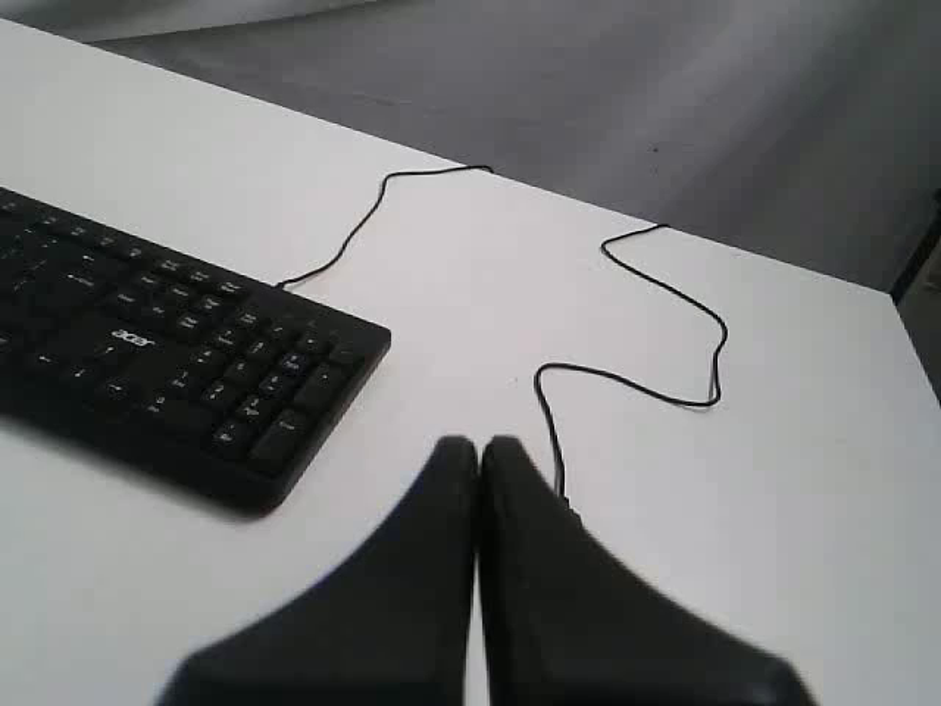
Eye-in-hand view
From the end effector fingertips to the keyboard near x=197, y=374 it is 27.5 centimetres.
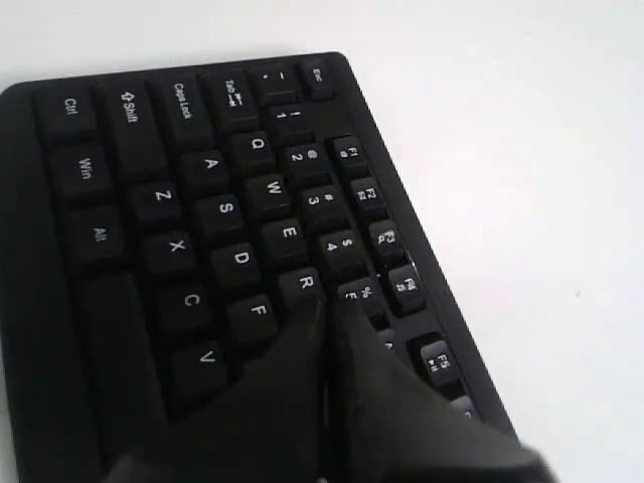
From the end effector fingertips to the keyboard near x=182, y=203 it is 8.1 centimetres.
